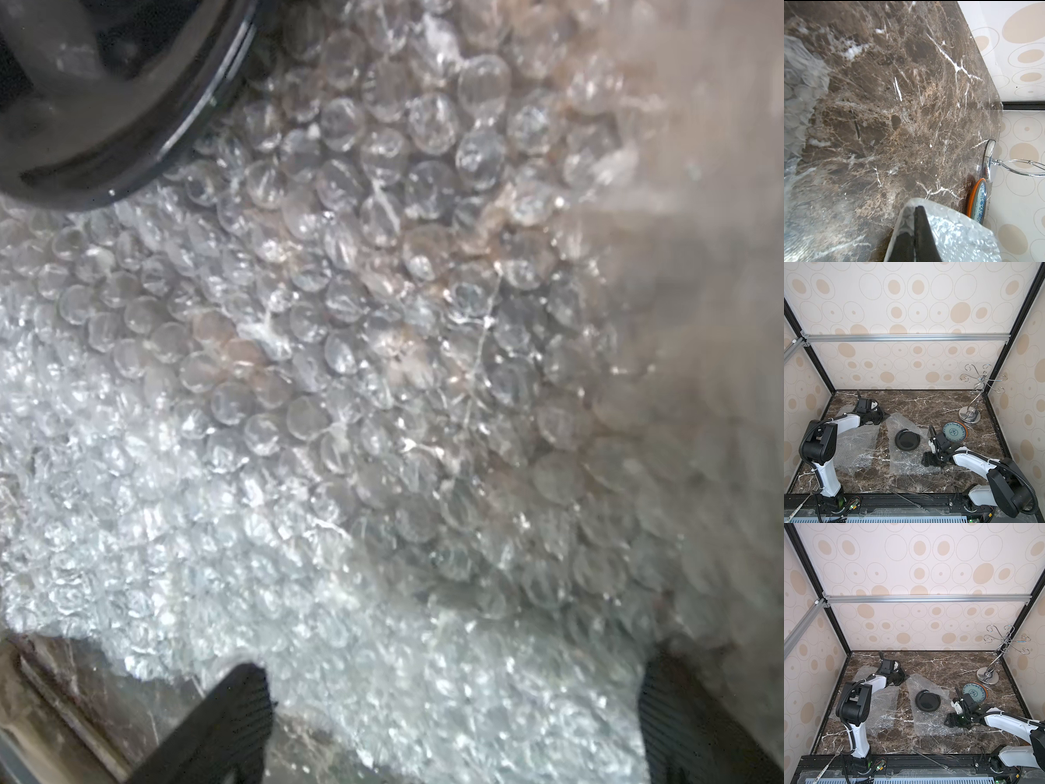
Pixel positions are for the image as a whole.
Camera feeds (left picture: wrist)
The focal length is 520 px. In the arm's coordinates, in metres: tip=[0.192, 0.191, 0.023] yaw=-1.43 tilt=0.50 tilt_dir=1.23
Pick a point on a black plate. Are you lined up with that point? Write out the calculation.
Black plate: pixel (58, 48)
Spot straight below the gripper: (493, 629)
Offset right in the image ≈ -0.088 m
Offset up in the image ≈ 0.108 m
Image right, in the arm's axes = (cos(yaw), sin(yaw)) = (cos(-1.43), sin(-1.43)) = (0.140, -0.990)
Image up, in the arm's axes = (-sin(yaw), cos(yaw)) = (0.990, 0.140)
Move = offset right * image right + offset up * image up = -0.088 * (0.140, -0.990) + 0.108 * (0.990, 0.140) = (0.095, 0.102) m
New position = tip + move = (0.192, 0.191) + (0.095, 0.102) = (0.287, 0.293) m
Length of the move = sqrt(0.095^2 + 0.102^2) = 0.139 m
Lined up (within 0.02 m)? 0.139 >= 0.02, so no
